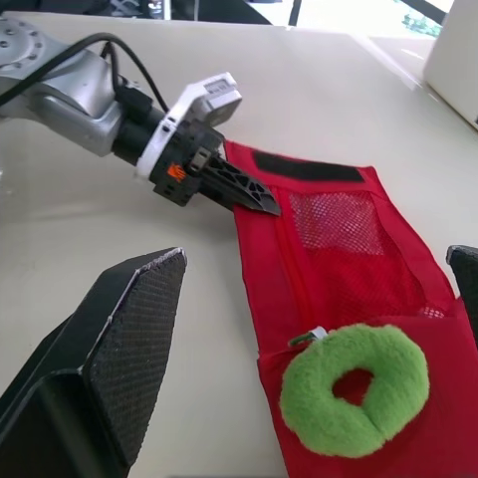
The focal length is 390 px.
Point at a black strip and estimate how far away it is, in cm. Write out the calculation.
Position in the image: (270, 163)
Opposite edges: (255, 161), (363, 179)
Apparent size = sqrt((363 - 255)^2 + (179 - 161)^2) = 109 px
Physical size: about 11.6 cm
Distance = focal length * physical size / apparent size = 390 * 11.6 / 109 = 41.5 cm
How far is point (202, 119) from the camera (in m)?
0.320
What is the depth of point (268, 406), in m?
0.246
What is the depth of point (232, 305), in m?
0.293
